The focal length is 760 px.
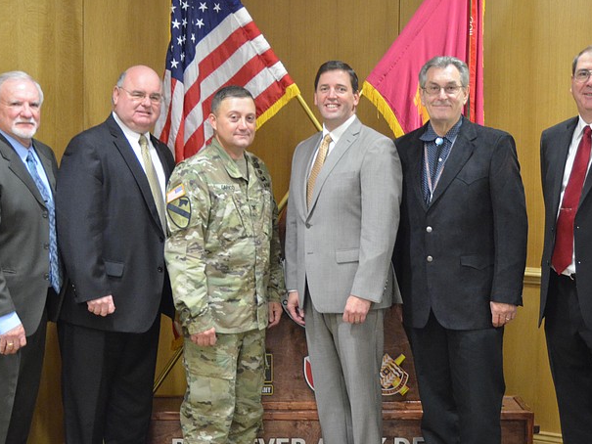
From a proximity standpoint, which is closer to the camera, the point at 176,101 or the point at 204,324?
the point at 204,324

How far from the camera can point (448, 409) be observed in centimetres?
304

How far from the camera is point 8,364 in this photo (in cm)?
281

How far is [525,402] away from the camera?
3.88 m

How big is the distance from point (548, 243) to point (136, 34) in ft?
7.60

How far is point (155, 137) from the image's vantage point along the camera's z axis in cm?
335

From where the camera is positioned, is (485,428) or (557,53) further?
(557,53)

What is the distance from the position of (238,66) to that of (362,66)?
3.08 feet

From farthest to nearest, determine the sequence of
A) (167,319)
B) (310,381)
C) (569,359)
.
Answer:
(167,319)
(310,381)
(569,359)

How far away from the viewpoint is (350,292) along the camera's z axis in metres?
2.93

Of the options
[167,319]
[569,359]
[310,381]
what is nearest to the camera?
[569,359]

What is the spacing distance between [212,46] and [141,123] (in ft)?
2.14

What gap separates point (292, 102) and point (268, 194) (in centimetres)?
133

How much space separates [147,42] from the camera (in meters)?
3.98

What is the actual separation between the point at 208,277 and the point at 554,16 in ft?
6.95

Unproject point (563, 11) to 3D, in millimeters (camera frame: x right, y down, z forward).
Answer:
(1293, -1021, 3641)

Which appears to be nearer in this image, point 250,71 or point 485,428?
point 485,428

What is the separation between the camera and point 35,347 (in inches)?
115

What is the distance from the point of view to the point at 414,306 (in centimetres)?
294

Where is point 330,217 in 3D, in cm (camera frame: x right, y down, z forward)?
(13, -2, 298)

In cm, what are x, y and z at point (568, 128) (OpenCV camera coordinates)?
(104, -36, 288)

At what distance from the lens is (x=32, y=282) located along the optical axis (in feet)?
9.23

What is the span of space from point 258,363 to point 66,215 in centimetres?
96
